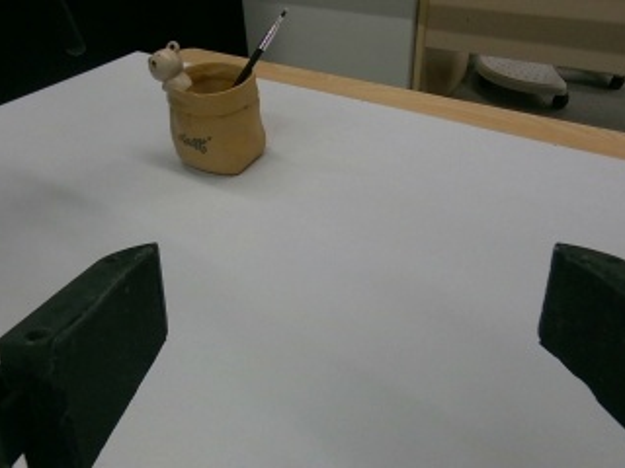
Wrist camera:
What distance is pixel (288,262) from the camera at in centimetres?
About 29 centimetres from the camera.
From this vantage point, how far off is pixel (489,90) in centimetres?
Roughly 186 centimetres.
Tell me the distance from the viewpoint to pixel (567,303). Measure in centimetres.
9 centimetres from the camera.
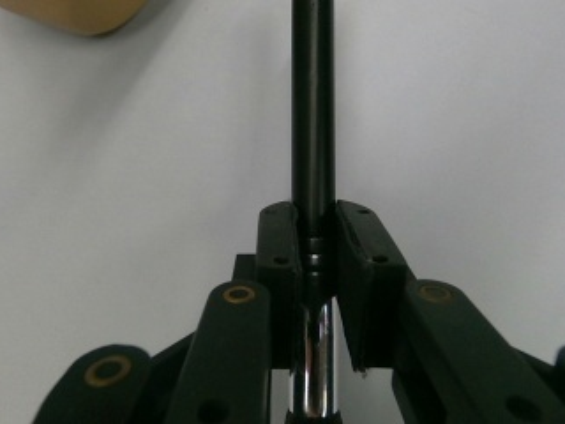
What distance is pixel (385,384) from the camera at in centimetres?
About 11 centimetres from the camera.
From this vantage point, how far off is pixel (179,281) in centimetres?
Roughly 13 centimetres.
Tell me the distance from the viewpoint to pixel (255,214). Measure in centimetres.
13 centimetres from the camera.
